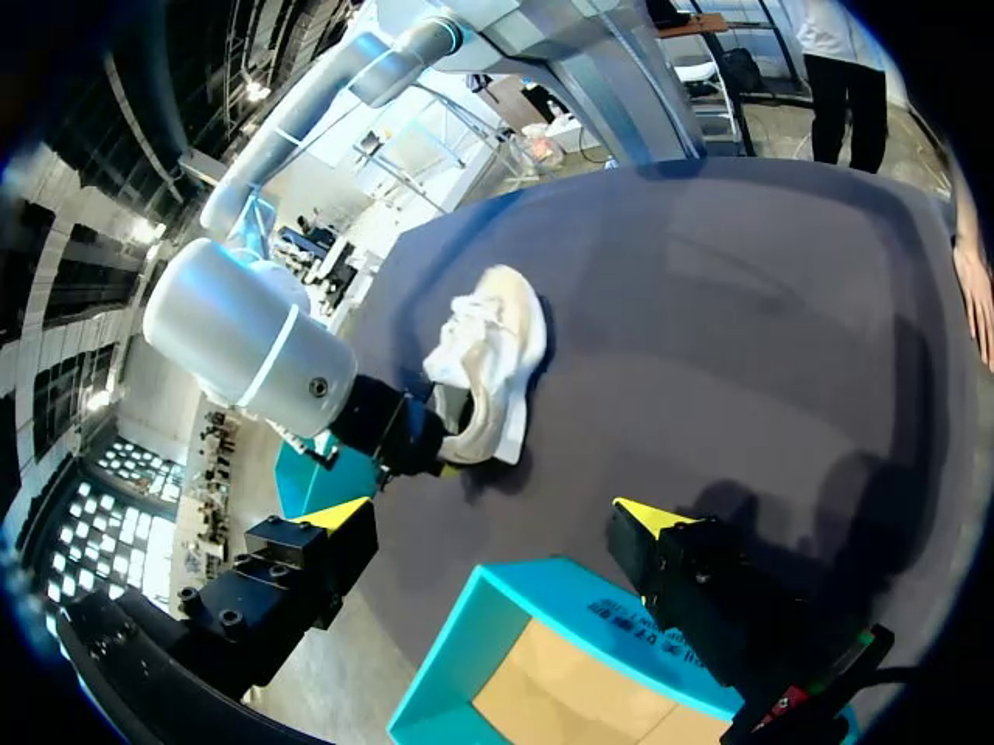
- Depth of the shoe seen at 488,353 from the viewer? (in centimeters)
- 39.9 centimeters
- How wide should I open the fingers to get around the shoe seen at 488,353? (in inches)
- 5.2 inches
